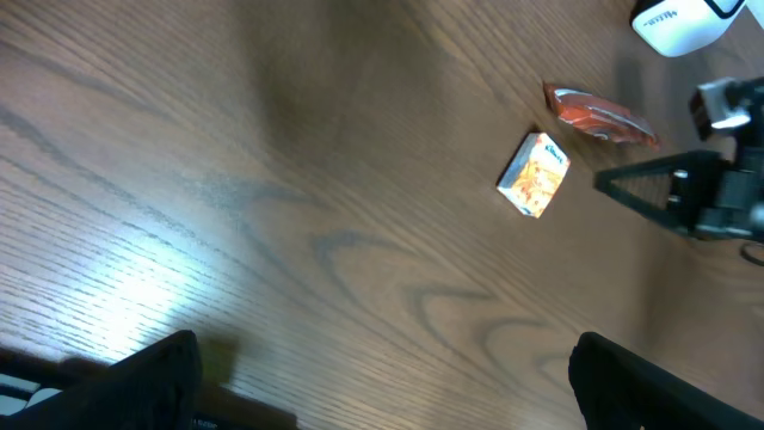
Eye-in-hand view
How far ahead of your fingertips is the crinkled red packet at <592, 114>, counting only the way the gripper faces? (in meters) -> Approximately 0.364 meters.
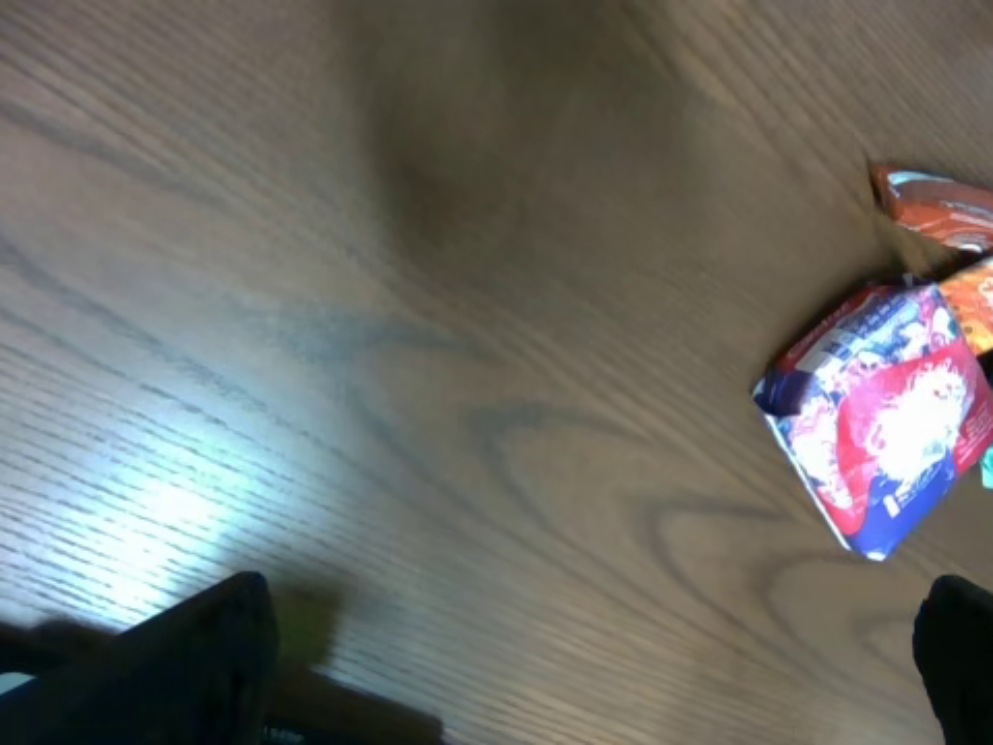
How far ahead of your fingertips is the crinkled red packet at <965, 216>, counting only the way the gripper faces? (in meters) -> Approximately 0.347 meters.
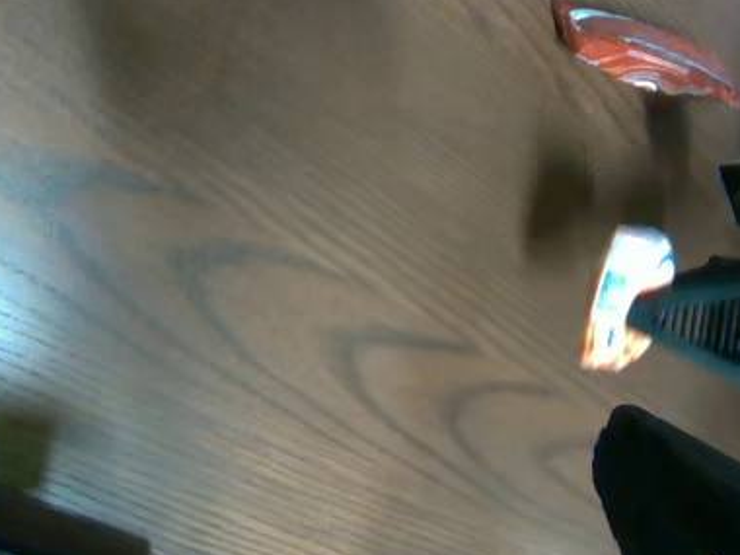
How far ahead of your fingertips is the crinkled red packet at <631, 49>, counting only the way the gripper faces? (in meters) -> Approximately 0.365 meters.
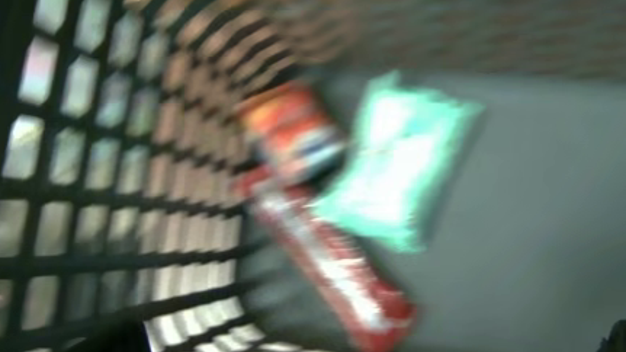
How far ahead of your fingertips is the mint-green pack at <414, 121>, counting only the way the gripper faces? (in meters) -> Approximately 0.276 meters.
